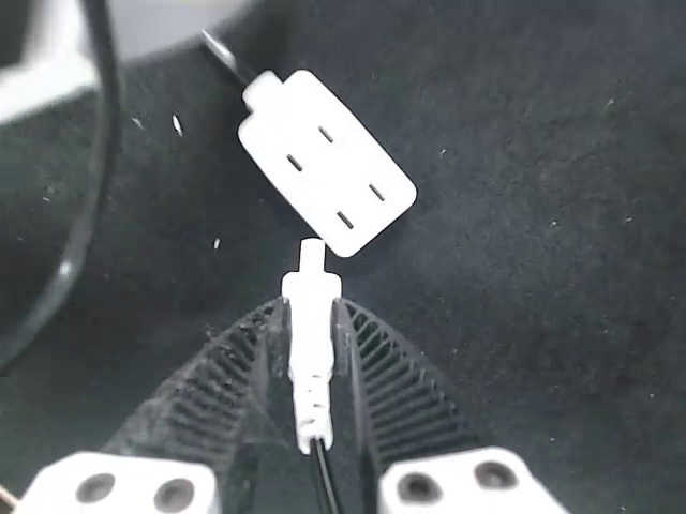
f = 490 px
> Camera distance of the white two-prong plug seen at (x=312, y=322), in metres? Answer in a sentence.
From the viewpoint of this photo, the white two-prong plug seen at (x=312, y=322) is 0.128 m away.
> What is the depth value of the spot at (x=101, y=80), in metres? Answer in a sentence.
The depth of the spot at (x=101, y=80) is 0.145 m.
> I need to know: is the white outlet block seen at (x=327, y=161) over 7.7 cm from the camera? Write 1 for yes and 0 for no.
1
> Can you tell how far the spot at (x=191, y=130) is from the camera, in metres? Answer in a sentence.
Looking through the camera, the spot at (x=191, y=130) is about 0.149 m away.
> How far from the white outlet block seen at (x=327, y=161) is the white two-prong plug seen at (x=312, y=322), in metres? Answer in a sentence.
The distance separating the white two-prong plug seen at (x=312, y=322) and the white outlet block seen at (x=327, y=161) is roughly 0.045 m.
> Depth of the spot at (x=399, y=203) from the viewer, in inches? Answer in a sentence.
Measured from the camera, the spot at (x=399, y=203) is 5.4 in away.
